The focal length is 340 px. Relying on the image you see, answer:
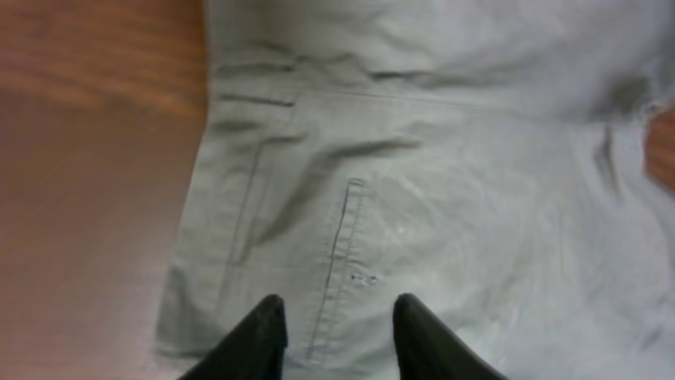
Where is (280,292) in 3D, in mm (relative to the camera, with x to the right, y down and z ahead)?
(-42, 72, 242)

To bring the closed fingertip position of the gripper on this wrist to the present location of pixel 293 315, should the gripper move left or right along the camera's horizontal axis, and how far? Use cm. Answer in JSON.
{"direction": "left", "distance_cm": 3.2}

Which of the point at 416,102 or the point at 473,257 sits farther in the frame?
the point at 473,257

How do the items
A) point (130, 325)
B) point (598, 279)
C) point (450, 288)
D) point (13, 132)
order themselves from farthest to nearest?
point (598, 279) → point (450, 288) → point (130, 325) → point (13, 132)

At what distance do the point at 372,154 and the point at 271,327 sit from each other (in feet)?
0.59

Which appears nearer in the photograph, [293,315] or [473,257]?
[293,315]

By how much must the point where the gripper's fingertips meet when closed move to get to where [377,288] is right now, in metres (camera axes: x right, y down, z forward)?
(0.029, 0.041, 0.167)

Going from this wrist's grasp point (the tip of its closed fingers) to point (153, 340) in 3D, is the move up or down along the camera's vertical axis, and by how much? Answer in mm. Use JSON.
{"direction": "down", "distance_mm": 66}

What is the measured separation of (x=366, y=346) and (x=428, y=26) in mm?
235

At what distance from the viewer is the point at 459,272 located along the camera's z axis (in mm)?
286

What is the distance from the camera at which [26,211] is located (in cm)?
20.0

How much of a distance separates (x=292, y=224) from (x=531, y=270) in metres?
0.22

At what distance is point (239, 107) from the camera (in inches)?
8.86

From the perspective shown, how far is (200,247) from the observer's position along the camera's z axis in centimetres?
22.8

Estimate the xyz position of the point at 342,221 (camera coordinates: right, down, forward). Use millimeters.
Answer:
(2, 22, 248)

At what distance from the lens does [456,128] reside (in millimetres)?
262

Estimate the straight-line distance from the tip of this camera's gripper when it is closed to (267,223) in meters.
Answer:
0.15

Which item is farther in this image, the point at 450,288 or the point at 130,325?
the point at 450,288

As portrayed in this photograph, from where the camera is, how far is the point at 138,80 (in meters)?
0.21

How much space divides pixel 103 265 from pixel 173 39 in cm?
14.8

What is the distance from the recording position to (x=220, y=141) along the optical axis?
8.86 inches

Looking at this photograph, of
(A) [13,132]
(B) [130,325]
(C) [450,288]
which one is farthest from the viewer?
(C) [450,288]

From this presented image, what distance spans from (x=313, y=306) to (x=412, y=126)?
0.492ft

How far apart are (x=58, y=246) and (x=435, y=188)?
255mm

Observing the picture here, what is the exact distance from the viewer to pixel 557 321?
1.060 feet

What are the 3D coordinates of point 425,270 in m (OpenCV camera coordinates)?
(0.069, 0.065, 0.276)

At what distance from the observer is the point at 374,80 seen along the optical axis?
0.780ft
